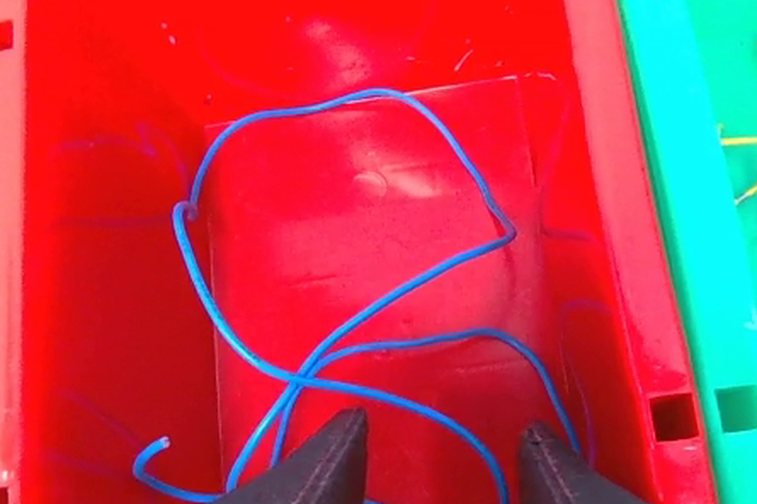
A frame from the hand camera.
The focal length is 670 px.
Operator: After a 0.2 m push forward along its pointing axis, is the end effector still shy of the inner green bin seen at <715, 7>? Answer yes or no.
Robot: No
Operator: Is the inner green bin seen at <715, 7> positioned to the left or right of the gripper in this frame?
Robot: right
